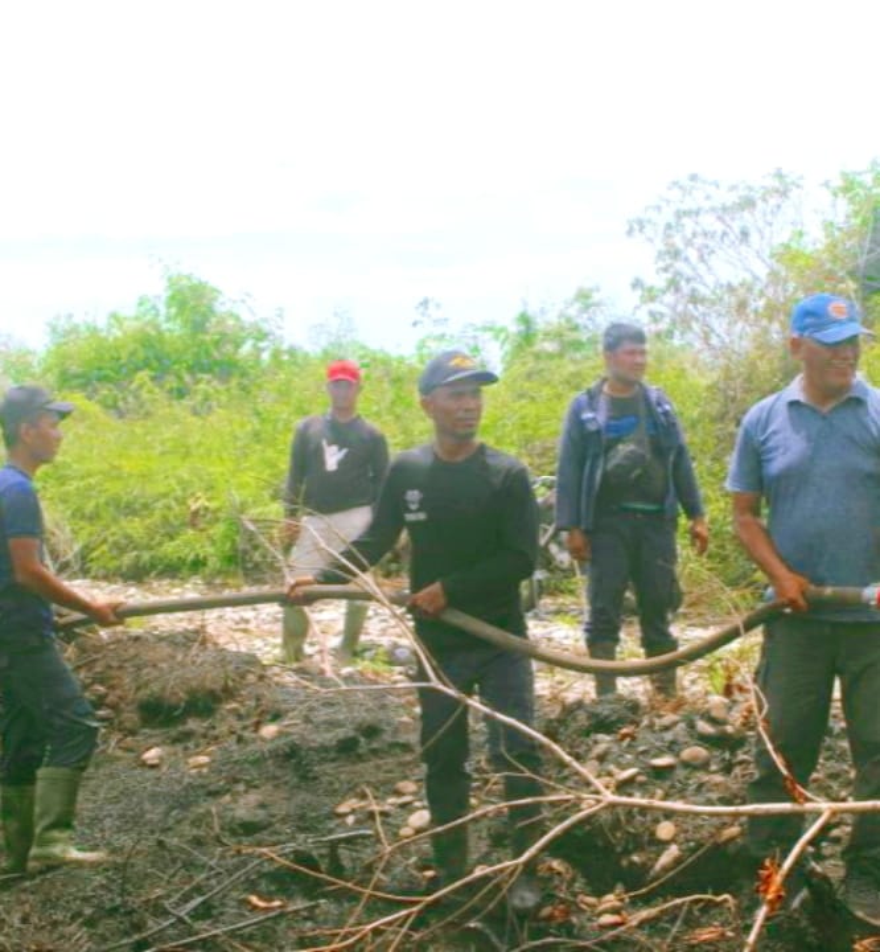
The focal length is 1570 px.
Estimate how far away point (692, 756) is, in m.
5.805
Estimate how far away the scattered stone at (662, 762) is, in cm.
580.5
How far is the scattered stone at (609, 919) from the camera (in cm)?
507.0
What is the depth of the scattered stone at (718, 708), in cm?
602.0
